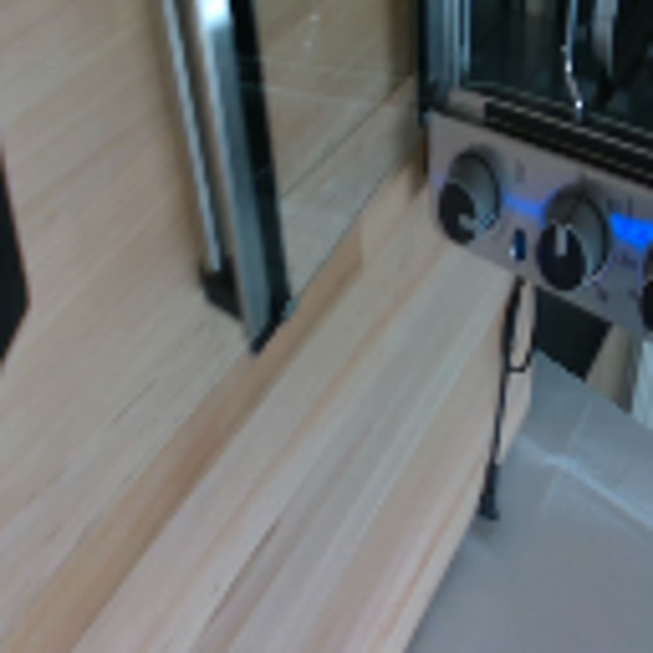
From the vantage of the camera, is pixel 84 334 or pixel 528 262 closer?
pixel 84 334

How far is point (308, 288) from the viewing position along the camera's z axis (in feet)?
1.259

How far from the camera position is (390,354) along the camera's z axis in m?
0.485

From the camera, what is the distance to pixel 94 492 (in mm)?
292

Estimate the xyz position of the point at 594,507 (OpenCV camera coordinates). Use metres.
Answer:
(0.324, 0.166, 0.771)

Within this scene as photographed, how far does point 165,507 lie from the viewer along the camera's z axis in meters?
0.331

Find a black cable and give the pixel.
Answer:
[502,385]

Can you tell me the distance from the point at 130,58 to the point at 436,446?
16.79 inches

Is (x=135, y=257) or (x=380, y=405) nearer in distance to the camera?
(x=135, y=257)

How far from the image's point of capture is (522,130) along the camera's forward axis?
0.373m

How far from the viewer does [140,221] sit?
0.277 m

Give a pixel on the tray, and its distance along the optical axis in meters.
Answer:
(232, 155), 0.259 meters

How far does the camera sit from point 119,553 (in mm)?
313

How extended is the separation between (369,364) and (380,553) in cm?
15.9

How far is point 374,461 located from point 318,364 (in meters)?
0.124

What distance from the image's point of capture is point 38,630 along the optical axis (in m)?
0.284

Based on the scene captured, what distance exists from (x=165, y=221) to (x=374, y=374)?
0.226 metres

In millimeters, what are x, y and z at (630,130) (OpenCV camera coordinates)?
(163, -79, 343)

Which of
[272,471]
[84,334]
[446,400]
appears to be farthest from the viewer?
[446,400]
